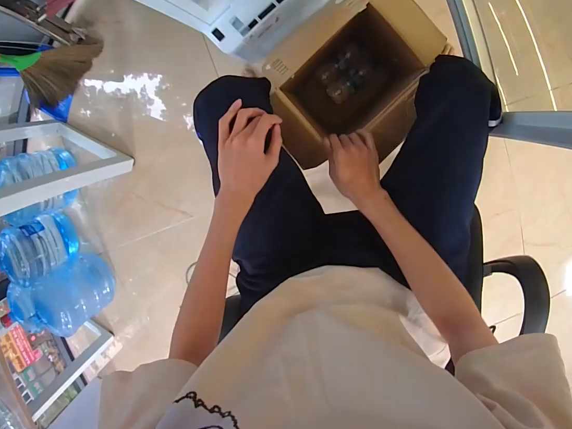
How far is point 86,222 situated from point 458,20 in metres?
1.470

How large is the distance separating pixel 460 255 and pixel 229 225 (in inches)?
14.42

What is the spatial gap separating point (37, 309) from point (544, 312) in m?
1.477

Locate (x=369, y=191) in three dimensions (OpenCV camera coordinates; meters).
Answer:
(0.135, -0.037, 0.503)

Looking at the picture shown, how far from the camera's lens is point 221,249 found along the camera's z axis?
1.452 feet

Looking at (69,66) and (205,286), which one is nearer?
(205,286)

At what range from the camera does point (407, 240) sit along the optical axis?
45.3 centimetres

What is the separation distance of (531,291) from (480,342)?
0.197m

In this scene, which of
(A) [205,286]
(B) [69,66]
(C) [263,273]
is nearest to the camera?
(A) [205,286]

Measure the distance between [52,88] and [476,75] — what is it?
1443 millimetres

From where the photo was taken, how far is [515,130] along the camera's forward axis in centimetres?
38.7

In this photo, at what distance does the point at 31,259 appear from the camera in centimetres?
92.7

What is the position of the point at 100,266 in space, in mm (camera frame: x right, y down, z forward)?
(-799, 233, 1198)

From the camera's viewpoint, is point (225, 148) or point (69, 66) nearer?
point (225, 148)

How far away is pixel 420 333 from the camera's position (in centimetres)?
43.2

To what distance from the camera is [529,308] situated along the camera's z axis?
0.397m

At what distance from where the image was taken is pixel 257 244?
0.548 meters

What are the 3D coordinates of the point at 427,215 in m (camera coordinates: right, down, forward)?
(0.204, 0.003, 0.431)

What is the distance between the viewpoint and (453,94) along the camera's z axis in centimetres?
38.4

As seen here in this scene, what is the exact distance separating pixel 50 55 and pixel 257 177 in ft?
3.646

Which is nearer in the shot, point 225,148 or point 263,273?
point 225,148

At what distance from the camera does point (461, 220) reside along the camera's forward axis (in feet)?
1.446

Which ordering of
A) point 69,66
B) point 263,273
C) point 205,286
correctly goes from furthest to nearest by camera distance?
point 69,66 > point 263,273 > point 205,286
